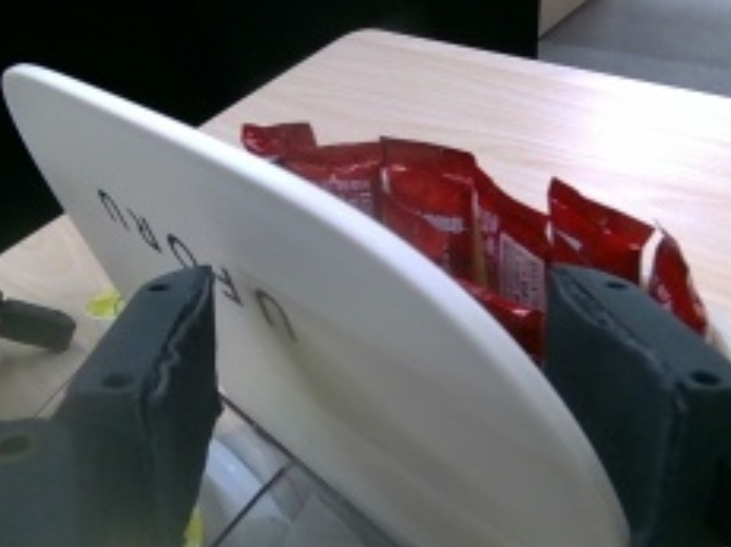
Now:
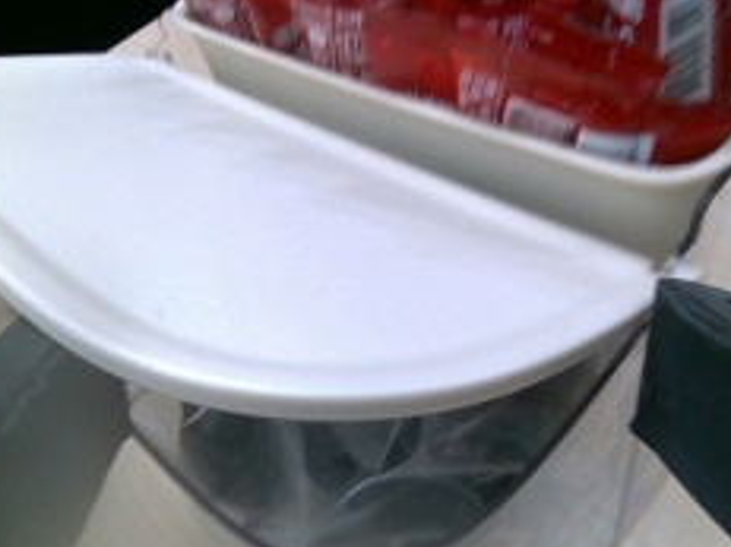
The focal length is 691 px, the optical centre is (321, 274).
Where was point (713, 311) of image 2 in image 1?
on the gripper
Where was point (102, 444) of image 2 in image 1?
on the gripper
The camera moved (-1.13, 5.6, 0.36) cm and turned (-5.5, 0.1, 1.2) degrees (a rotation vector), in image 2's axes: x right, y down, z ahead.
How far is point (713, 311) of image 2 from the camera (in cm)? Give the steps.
Match in image 1: it moves with the camera, so can't triangulate
Depth by eye ≈ 8.3 cm
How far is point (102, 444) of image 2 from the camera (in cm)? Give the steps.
Match in image 1: it moves with the camera, so can't triangulate
Depth by eye ≈ 8.8 cm
